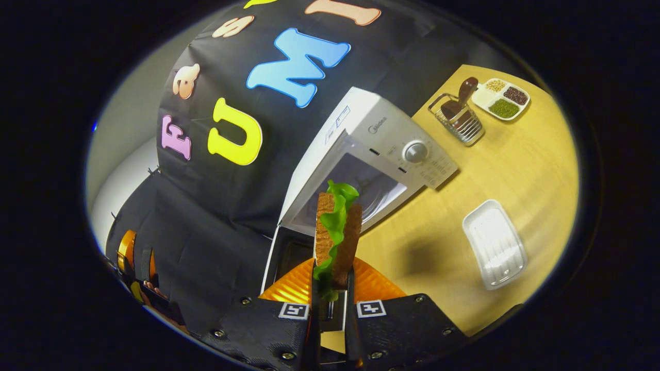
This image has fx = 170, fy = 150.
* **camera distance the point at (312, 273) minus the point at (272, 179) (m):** -0.628
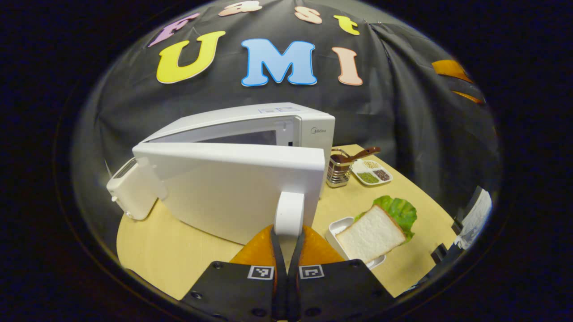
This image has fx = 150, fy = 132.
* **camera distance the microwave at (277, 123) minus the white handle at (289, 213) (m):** 0.151
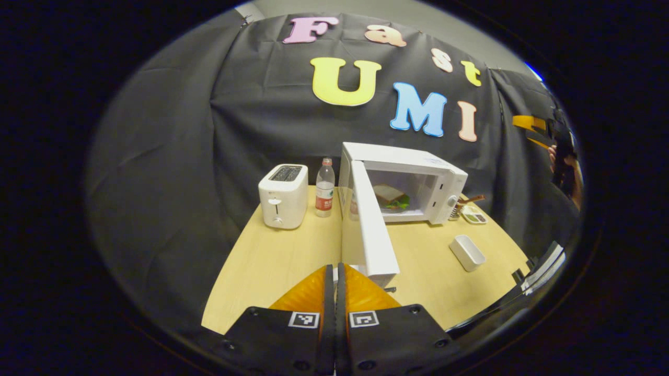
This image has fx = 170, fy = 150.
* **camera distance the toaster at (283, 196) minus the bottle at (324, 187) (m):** -0.108
